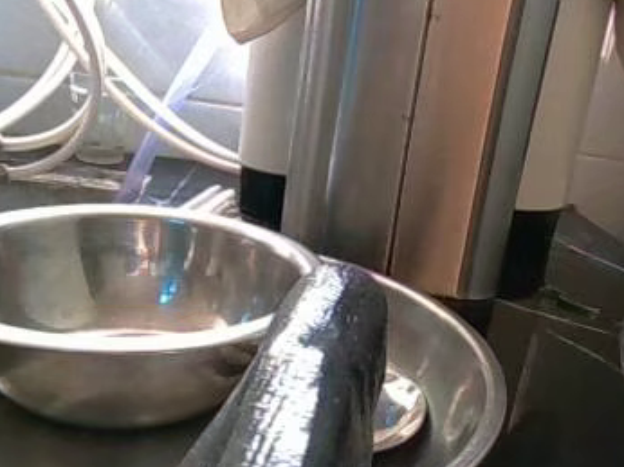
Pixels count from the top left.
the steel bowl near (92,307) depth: 26.3 cm
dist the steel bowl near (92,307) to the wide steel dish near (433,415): 12.5 cm
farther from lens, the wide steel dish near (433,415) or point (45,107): Point (45,107)
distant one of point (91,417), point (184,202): Point (184,202)
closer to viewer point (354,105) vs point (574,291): Point (354,105)
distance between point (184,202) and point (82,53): 12.4 cm
